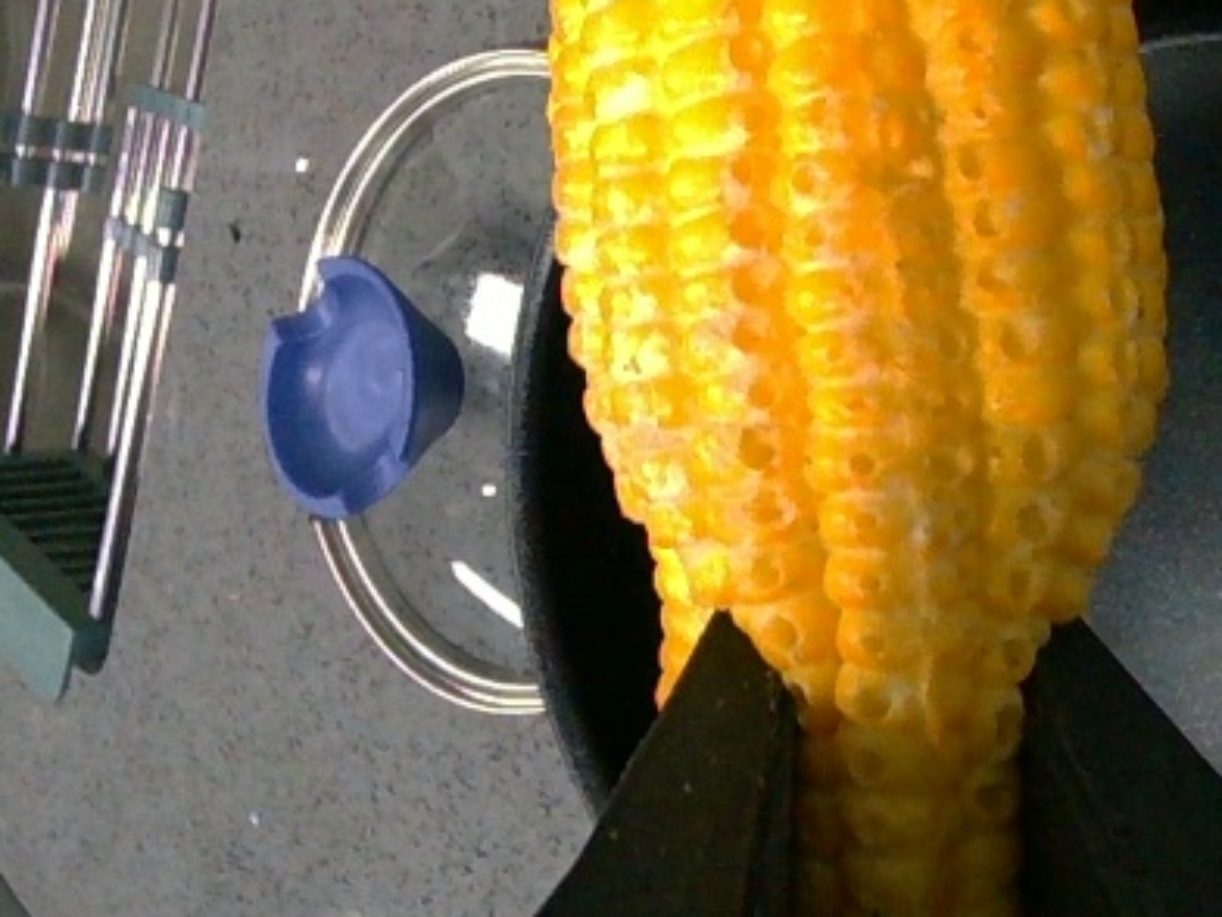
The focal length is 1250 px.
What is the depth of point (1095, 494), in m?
0.08
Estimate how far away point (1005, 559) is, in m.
0.08
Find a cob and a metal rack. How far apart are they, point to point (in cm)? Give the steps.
Cob: pixel (840, 160), depth ≈ 8.0 cm
Metal rack: pixel (60, 160), depth ≈ 53.7 cm
Gap across the image ≈ 30.9 cm
Depth gap = 53.7 − 8.0 = 45.7 cm
Total distance = √(gap across the image² + depth gap²) = √(30.9² + 45.7²) = 55.2 cm
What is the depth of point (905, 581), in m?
0.08
